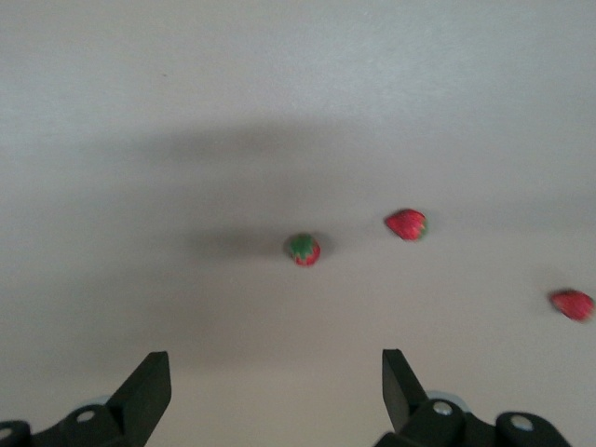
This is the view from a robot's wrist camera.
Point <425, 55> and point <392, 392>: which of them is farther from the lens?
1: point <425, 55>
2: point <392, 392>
1
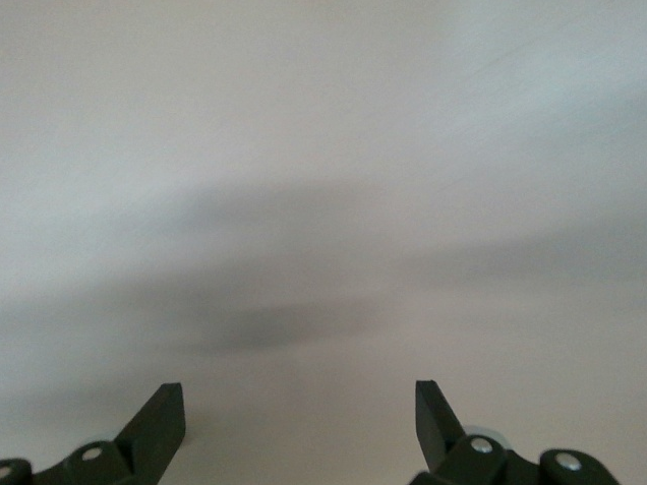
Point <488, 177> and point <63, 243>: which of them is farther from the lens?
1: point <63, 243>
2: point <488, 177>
1
